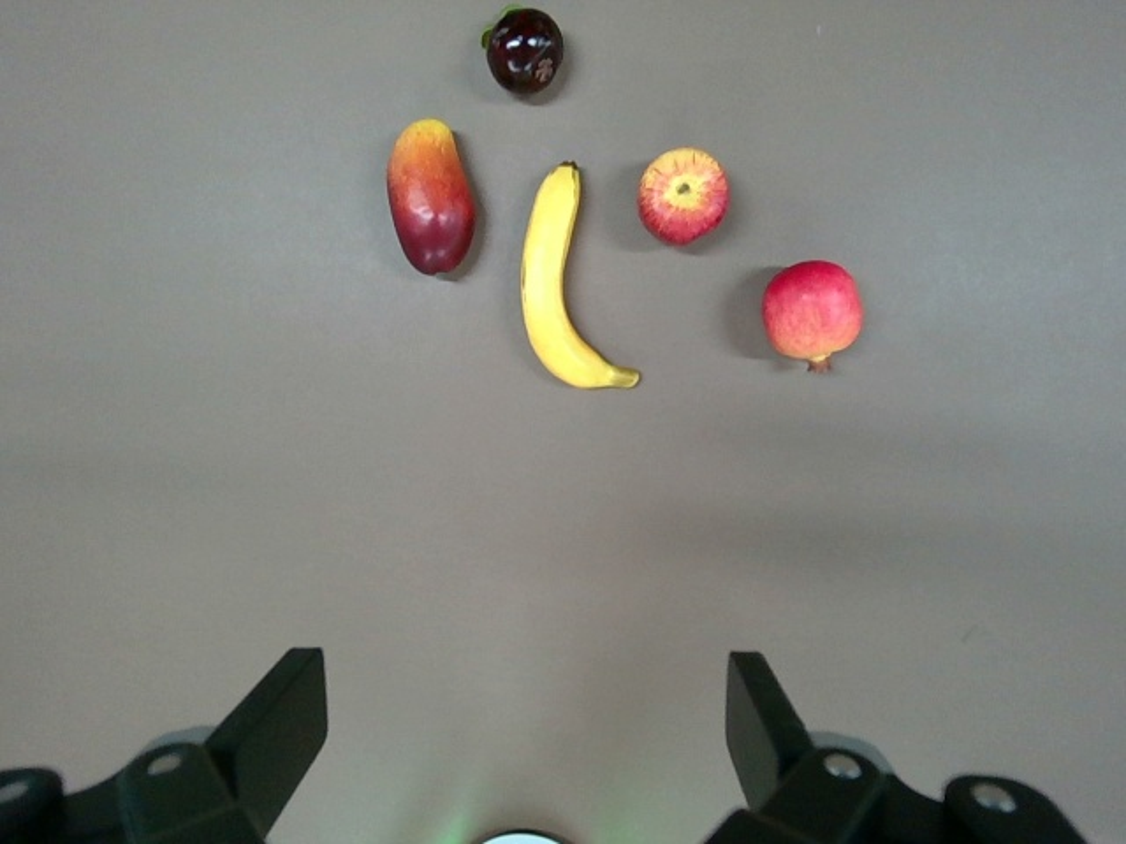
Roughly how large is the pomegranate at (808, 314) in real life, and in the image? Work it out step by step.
Real size ≈ 7.7 cm
Edges: (778, 349), (847, 271)
Size in the image = √((847 - 778)² + (349 - 271)²) = 104 px
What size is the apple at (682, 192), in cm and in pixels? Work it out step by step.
Real size ≈ 7.1 cm
Edges: (682, 148), (682, 245)
Size in the image = 245 - 148 = 97 px
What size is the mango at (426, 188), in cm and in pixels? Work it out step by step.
Real size ≈ 11.8 cm
Edges: (408, 125), (450, 270)
Size in the image = √((450 - 408)² + (270 - 125)²) = 151 px
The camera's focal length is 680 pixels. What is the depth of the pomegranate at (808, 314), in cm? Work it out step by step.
Depth = focal length × real size / size in the image = 680 × 7.7 / 104 = 50.3 cm
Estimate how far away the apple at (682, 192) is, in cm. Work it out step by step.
Depth = focal length × real size / size in the image = 680 × 7.1 / 97 = 49.8 cm
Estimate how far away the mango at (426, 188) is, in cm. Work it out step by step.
Depth = focal length × real size / size in the image = 680 × 11.8 / 151 = 53.1 cm
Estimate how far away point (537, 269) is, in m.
0.554
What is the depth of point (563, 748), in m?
0.668
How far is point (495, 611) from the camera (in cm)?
64.9
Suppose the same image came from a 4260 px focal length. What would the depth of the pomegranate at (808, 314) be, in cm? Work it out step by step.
Depth = focal length × real size / size in the image = 4260 × 7.7 / 104 = 315.4 cm
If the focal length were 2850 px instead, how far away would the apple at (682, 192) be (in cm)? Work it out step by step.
Depth = focal length × real size / size in the image = 2850 × 7.1 / 97 = 208.6 cm
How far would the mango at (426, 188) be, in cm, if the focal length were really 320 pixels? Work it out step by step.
Depth = focal length × real size / size in the image = 320 × 11.8 / 151 = 25.0 cm
